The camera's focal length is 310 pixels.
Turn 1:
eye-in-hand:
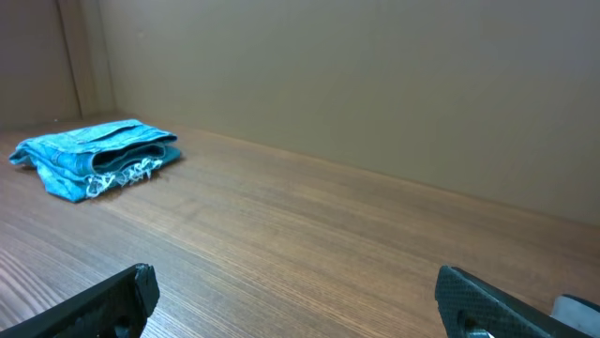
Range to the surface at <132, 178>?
Around 53.2 centimetres
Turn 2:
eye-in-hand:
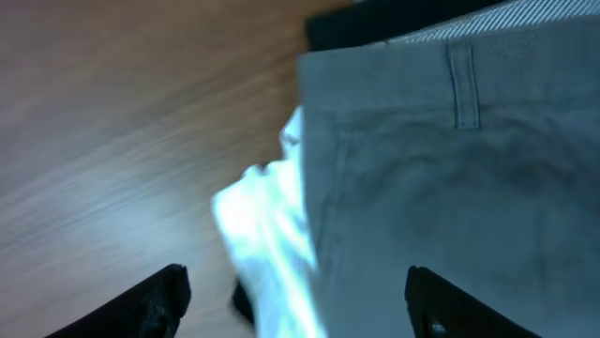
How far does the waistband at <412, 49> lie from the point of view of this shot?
Around 17.3 centimetres
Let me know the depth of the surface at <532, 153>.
Around 16.4 centimetres
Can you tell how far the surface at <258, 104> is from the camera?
Around 21.2 centimetres
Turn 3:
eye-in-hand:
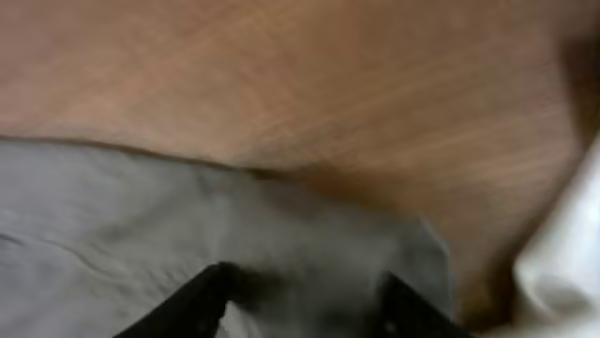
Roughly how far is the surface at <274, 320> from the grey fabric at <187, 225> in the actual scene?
Around 4.8 centimetres
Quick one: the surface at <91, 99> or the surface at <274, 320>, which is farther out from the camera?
The surface at <91, 99>
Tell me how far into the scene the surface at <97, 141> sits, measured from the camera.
Around 13.9 centimetres
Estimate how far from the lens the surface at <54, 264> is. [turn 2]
Around 24.4 centimetres
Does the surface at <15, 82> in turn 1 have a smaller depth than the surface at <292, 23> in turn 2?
No
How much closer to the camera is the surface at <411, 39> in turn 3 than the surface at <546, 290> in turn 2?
5.3 centimetres
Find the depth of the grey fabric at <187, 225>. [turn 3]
Around 11.8 centimetres
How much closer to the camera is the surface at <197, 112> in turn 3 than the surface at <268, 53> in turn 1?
53.1 centimetres
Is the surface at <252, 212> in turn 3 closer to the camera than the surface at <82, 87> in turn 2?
Yes
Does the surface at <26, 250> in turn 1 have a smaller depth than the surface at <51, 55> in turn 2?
No
